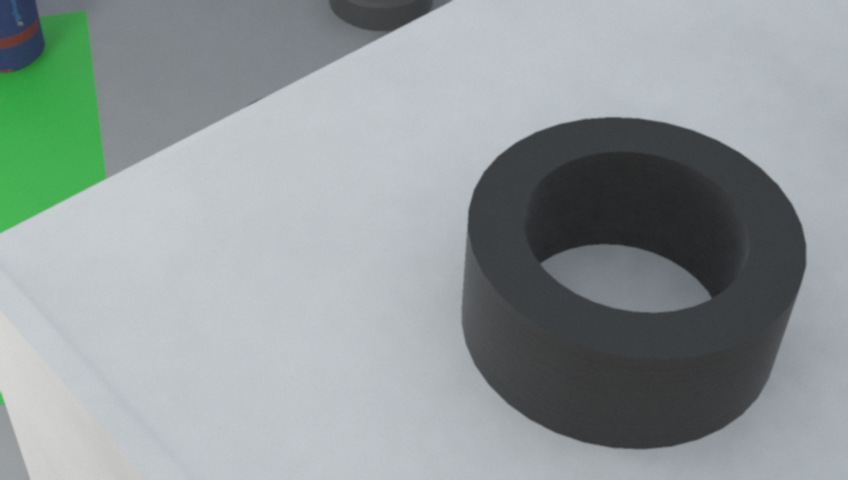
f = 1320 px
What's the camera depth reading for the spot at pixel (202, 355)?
~0.47 meters.
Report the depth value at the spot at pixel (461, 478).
~0.43 meters.
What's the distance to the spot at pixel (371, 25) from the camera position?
~1.31 meters.
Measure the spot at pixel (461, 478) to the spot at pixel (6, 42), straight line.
~0.93 meters.
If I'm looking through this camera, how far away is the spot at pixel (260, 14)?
~1.34 meters.
